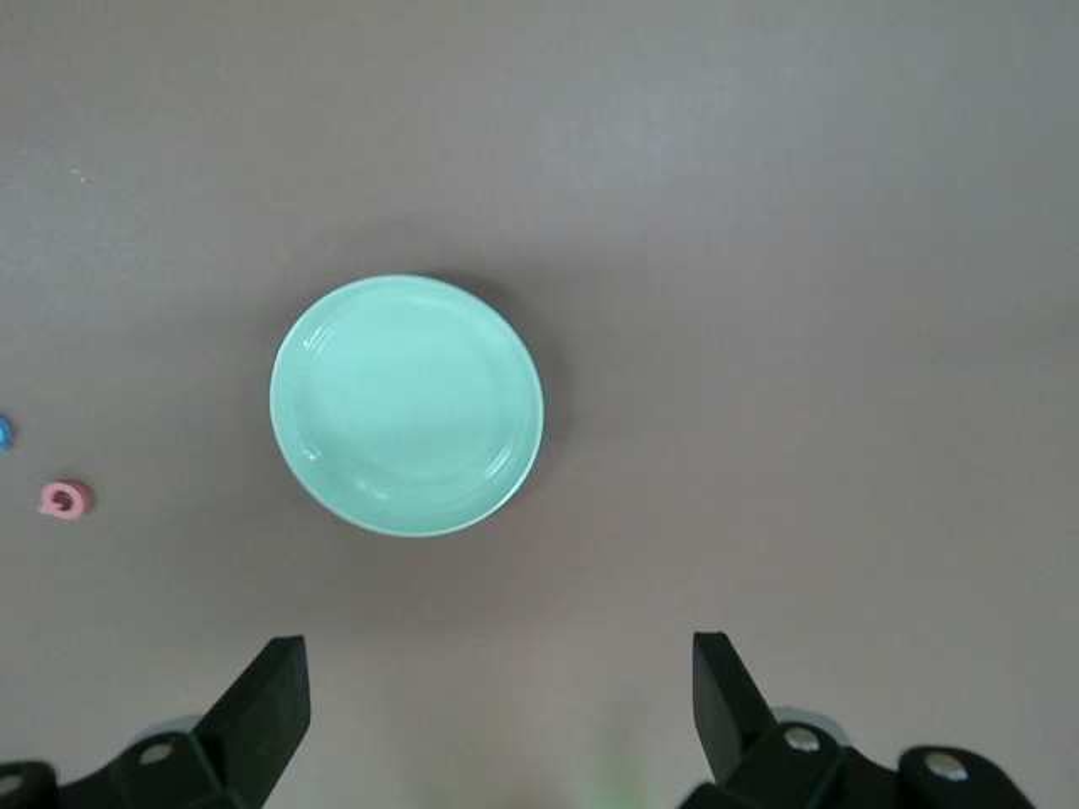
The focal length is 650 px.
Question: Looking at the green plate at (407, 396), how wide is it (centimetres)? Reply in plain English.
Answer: The real-world width of the green plate at (407, 396) is close to 19.6 cm.

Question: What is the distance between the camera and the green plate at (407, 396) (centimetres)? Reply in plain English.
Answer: Looking through the camera, the green plate at (407, 396) is about 49.1 cm away.

